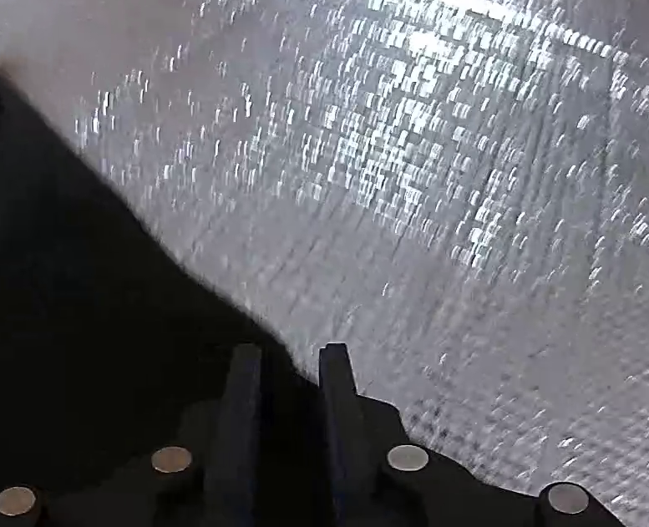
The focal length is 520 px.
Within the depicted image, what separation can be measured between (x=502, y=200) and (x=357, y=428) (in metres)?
0.118

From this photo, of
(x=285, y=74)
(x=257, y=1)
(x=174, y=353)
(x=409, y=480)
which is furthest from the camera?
(x=257, y=1)

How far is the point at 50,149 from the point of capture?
17.9cm

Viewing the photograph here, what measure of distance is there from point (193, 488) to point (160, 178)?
132 mm

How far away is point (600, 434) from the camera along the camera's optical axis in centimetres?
12.9

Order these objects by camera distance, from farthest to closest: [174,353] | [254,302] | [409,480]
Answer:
1. [254,302]
2. [174,353]
3. [409,480]

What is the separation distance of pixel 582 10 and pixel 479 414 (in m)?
0.264

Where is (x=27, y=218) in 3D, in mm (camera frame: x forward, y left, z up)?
(153, 100, 14)

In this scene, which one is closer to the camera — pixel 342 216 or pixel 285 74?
pixel 342 216

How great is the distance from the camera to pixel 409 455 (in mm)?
78

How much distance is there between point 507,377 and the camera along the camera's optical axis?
14.0 cm

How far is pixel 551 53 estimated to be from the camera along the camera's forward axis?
23.2 cm

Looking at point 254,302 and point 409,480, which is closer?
point 409,480

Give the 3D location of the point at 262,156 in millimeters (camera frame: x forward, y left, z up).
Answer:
(186, 23, 39)

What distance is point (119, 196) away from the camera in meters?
0.171

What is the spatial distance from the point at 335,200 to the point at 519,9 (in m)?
0.185

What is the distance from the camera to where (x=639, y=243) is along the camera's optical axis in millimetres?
166

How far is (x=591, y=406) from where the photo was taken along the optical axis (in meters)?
0.134

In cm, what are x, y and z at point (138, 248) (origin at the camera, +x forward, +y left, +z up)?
(15.3, 5.8, 0.4)

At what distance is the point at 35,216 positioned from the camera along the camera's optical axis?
0.154 metres

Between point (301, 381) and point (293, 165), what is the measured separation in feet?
0.268

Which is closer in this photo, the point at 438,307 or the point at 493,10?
the point at 438,307

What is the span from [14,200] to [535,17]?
0.910 ft
